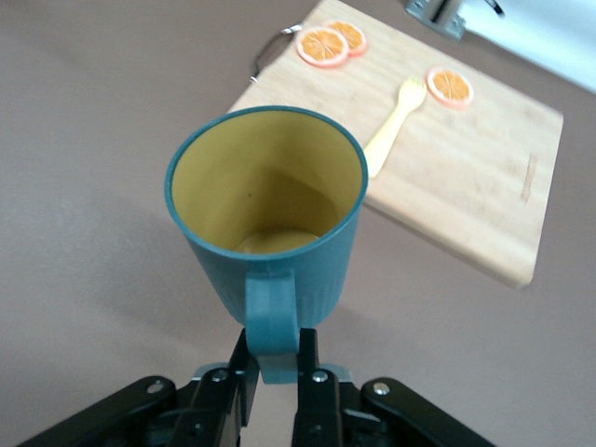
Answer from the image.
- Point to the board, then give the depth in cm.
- (467, 185), 36.4 centimetres
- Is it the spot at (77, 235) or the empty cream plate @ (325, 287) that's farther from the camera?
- not visible
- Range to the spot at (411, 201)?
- ~34.5 centimetres
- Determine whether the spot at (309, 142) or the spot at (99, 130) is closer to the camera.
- the spot at (309, 142)
